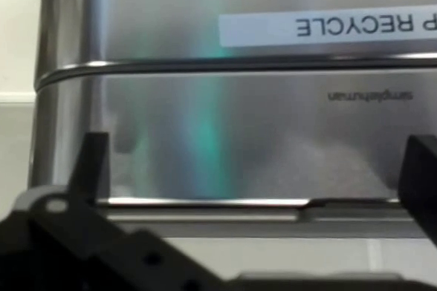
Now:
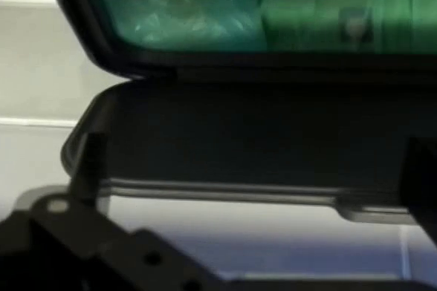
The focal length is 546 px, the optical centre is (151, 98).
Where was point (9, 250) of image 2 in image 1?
on the gripper
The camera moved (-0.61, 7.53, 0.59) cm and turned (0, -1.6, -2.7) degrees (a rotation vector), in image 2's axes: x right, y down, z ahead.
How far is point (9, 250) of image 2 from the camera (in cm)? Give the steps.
In image 1: it moves with the camera, so can't triangulate
Estimated depth ≈ 11.0 cm
